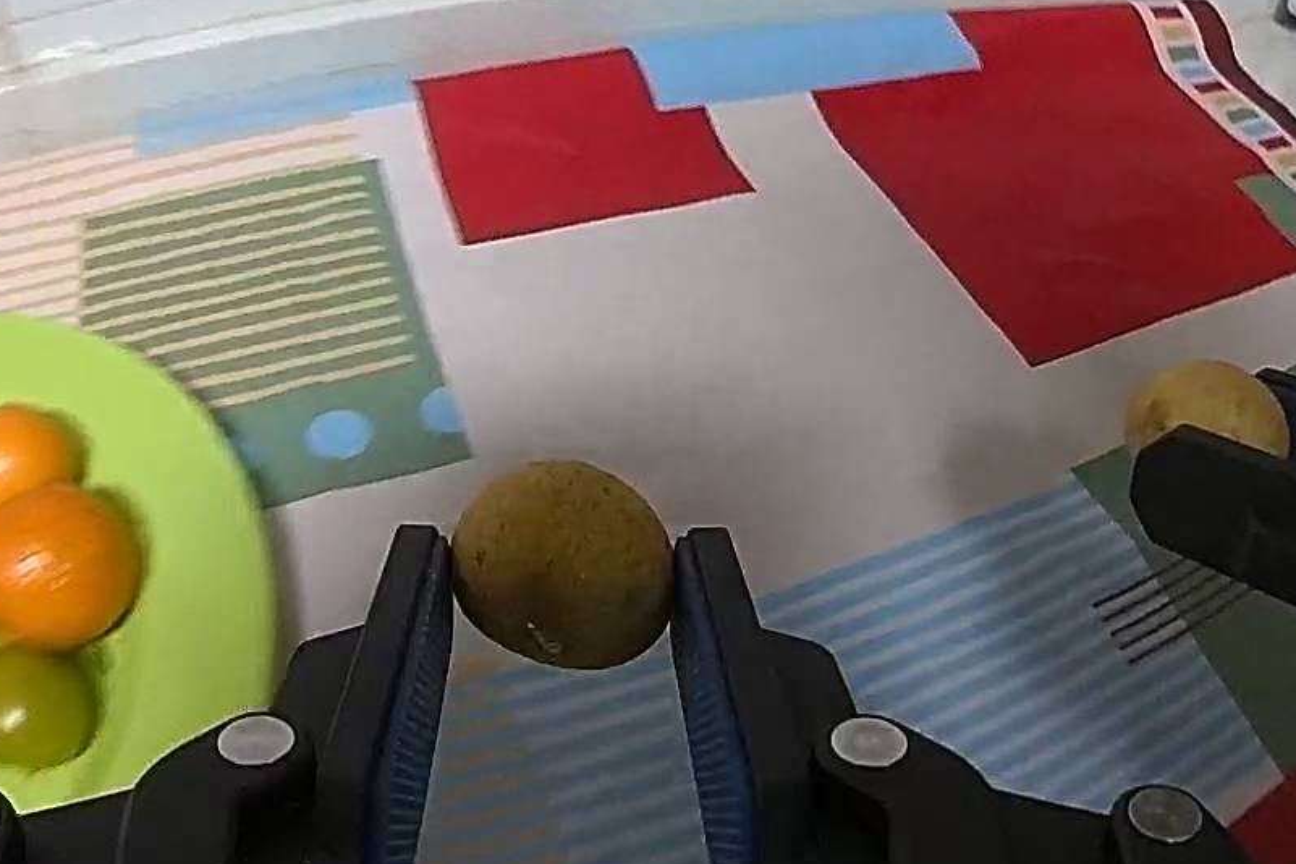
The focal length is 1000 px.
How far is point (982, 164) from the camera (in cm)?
36.0
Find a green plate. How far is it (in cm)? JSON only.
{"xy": [185, 499], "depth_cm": 22.4}
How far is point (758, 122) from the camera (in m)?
0.373
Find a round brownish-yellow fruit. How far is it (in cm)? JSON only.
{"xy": [562, 563], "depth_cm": 11.3}
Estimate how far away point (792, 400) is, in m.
0.276
